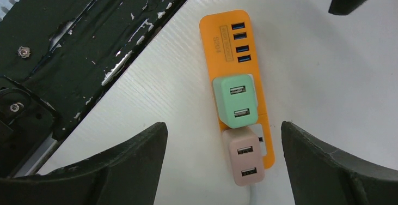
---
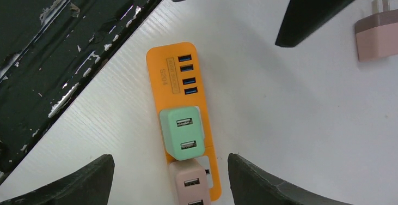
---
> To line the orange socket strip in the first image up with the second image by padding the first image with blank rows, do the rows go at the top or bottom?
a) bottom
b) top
b
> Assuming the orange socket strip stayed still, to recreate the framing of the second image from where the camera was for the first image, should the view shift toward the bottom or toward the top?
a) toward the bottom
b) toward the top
b
